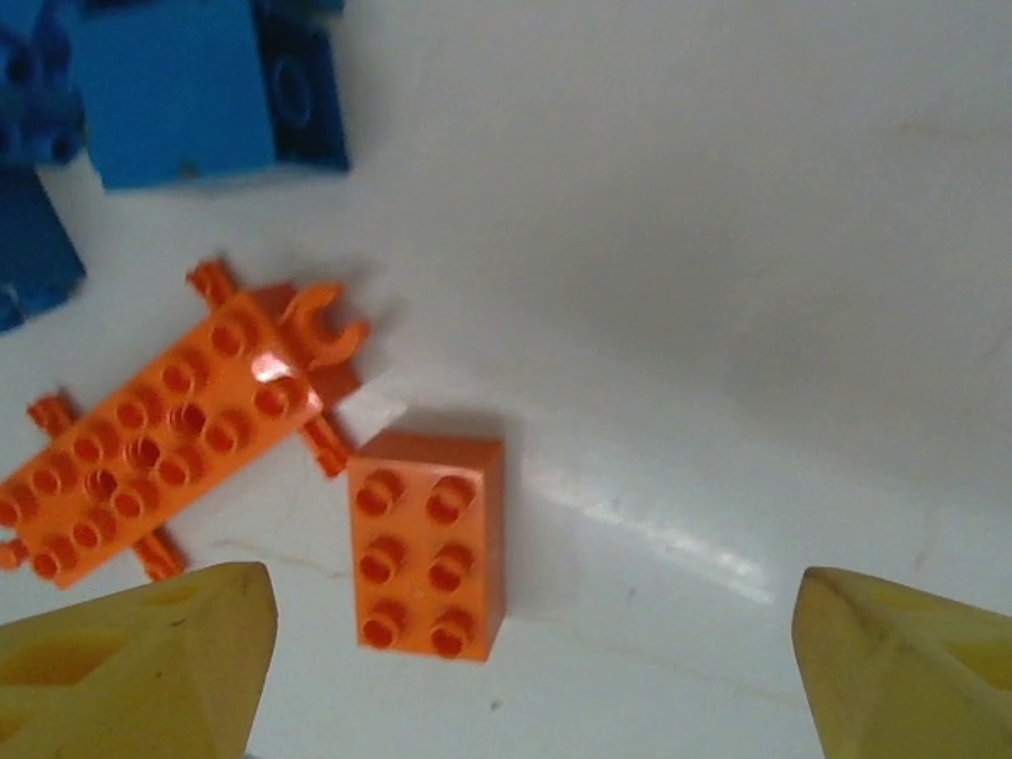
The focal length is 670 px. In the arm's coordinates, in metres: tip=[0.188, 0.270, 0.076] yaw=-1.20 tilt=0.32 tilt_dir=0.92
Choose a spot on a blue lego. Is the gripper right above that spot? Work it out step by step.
Blue lego: at (33, 265)
Going straight down, the gripper lands at: (583, 453)
Error right in the picture ≈ -0.130 m
Error up in the picture ≈ 0.043 m
Picture right, in the arm's axes = (cos(yaw), sin(yaw)) = (cos(-1.20), sin(-1.20)) = (0.362, -0.932)
Picture up, in the arm's axes = (-sin(yaw), cos(yaw)) = (0.932, 0.362)
Move = error right × picture right + error up × picture up = -0.130 × (0.362, -0.932) + 0.043 × (0.932, 0.362) = (-0.007, 0.137) m
Goal = tip + move = (0.188, 0.270) + (-0.007, 0.137) = (0.181, 0.407) m
Length of the move = √((-0.007)² + 0.137²) = 0.137 m
Lined up (within 0.02 m)? 0.137 ≥ 0.02, so no
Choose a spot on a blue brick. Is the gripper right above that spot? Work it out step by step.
Blue brick: at (221, 89)
Going straight down, the gripper lands at: (583, 453)
Error right in the picture ≈ -0.064 m
Error up in the picture ≈ 0.076 m
Picture right, in the arm's axes = (cos(yaw), sin(yaw)) = (cos(-1.20), sin(-1.20)) = (0.362, -0.932)
Picture up, in the arm's axes = (-sin(yaw), cos(yaw)) = (0.932, 0.362)
Move = error right × picture right + error up × picture up = -0.064 × (0.362, -0.932) + 0.076 × (0.932, 0.362) = (0.048, 0.087) m
Goal = tip + move = (0.188, 0.270) + (0.048, 0.087) = (0.236, 0.357) m
Length of the move = √(0.048² + 0.087²) = 0.099 m
Lined up (within 0.02 m)? 0.099 ≥ 0.02, so no
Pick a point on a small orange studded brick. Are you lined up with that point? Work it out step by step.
Small orange studded brick: at (425, 494)
Going straight down, the gripper lands at: (583, 453)
Error right in the picture ≈ -0.032 m
Error up in the picture ≈ -0.005 m
Picture right, in the arm's axes = (cos(yaw), sin(yaw)) = (cos(-1.20), sin(-1.20)) = (0.362, -0.932)
Picture up, in the arm's axes = (-sin(yaw), cos(yaw)) = (0.932, 0.362)
Move = error right × picture right + error up × picture up = -0.032 × (0.362, -0.932) + (-0.005) × (0.932, 0.362) = (-0.016, 0.028) m
Goal = tip + move = (0.188, 0.270) + (-0.016, 0.028) = (0.172, 0.298) m
Length of the move = √((-0.016)² + 0.028²) = 0.032 m
Lined up (within 0.02 m)? 0.032 ≥ 0.02, so no
